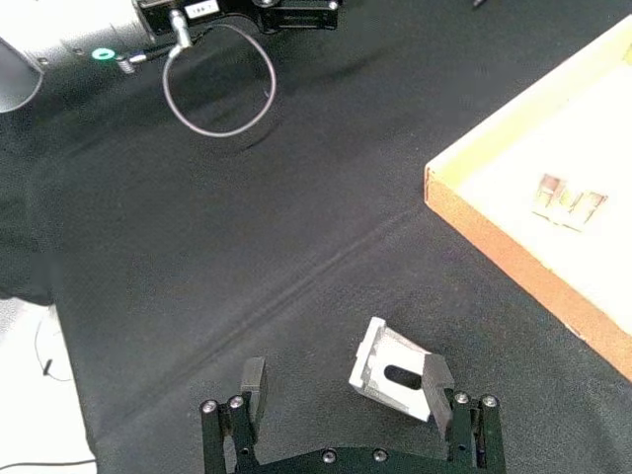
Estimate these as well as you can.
> How far is the spot at (490, 39) from where the picture was taken? Tell me briefly.
Maybe 34.1 cm.
> Tell me how far into the scene the spot at (386, 232) sits, measured from the camera. Tell me briefly.
The camera is 26.3 cm from the spot at (386, 232).
> Need depth of the spot at (362, 152) from the camera. Tell me briefly.
Roughly 30.1 cm from the viewpoint.
> What depth would a depth sensor at the camera report for the spot at (118, 163)? Tell me briefly.
Somewhere near 34.6 cm.
> Depth of the spot at (125, 241) from the viewer? Tell me briefly.
The depth is 30.2 cm.
> distance camera the spot at (123, 325)
Tell me briefly.
26.8 cm or so.
> If I'm looking through this camera, how far away is the spot at (456, 180)? Tell me briefly.
It's 26.3 cm away.
